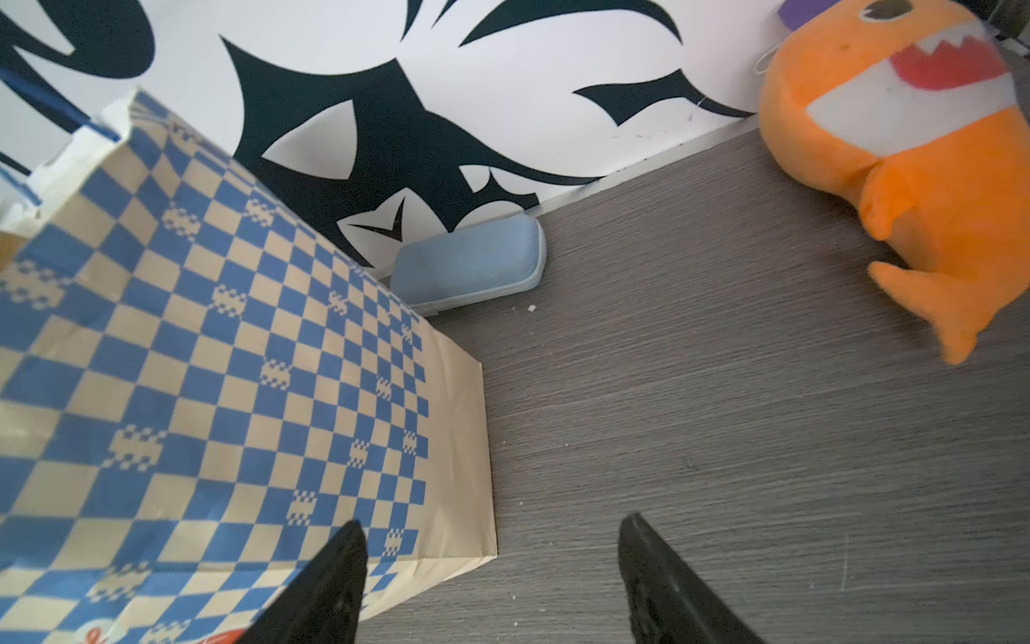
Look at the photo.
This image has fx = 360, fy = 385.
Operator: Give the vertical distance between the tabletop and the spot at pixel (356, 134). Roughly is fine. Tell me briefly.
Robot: Its height is 14 centimeters.
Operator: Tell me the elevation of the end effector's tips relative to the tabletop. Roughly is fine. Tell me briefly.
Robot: The tips are 19 centimeters up.
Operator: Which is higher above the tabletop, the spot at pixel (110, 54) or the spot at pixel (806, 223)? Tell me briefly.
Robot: The spot at pixel (110, 54) is higher.
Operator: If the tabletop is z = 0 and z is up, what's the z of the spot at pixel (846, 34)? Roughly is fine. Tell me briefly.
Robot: It's 10 centimeters up.
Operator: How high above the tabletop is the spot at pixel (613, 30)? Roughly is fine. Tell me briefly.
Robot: It's 11 centimeters up.
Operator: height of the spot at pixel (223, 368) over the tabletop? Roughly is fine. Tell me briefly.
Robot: Its height is 22 centimeters.
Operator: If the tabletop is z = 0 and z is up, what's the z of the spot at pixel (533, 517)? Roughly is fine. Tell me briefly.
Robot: Its height is 0 centimeters.
